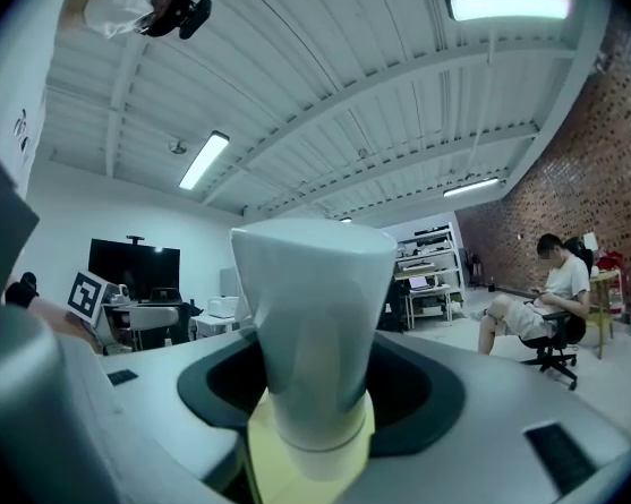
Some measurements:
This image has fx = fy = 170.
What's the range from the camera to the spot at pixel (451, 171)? The depth of the spot at pixel (451, 171) is 268.5 centimetres.
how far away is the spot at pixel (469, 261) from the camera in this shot The spot at pixel (469, 261) sits 584.1 centimetres from the camera.
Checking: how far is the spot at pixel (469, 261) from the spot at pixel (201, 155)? The real-world distance between the spot at pixel (469, 261) and the spot at pixel (201, 155) is approximately 906.9 centimetres.
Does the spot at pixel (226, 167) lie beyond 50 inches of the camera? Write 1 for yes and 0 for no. 1
